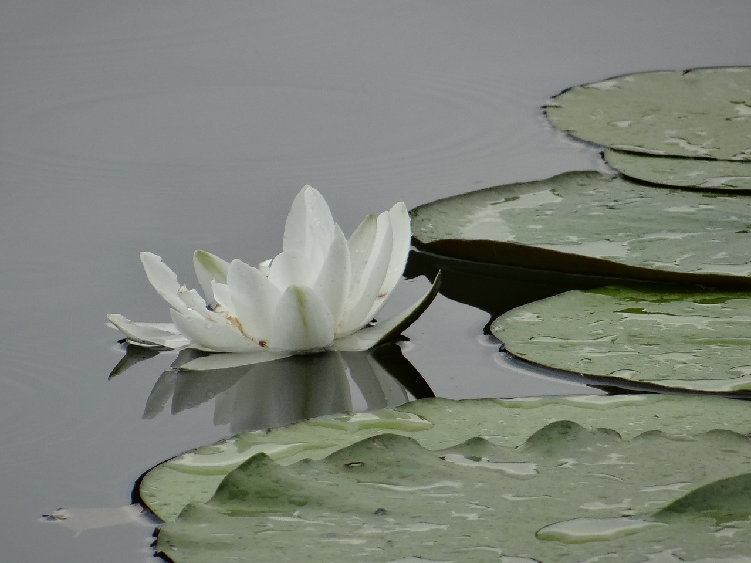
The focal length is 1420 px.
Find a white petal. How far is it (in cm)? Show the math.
Pixel: (369, 280)
Edge pixels: (345, 335), (386, 214)
Apparent size = √((386 − 345)² + (335 − 214)²) = 128 px
True size ≈ 4.9 cm
Distance = focal length × true size / apparent size = 1420 × 4.9 / 128 = 54.4 cm
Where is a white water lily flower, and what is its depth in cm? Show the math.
Pixel: (287, 291)
Edge pixels: (125, 334), (436, 280)
Apparent size = √((436 − 125)² + (334 − 280)²) = 316 px
True size ≈ 12.0 cm
Distance = focal length × true size / apparent size = 1420 × 12.0 / 316 = 53.9 cm
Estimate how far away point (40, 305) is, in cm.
58.8
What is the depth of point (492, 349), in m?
0.54
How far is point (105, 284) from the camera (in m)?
0.61
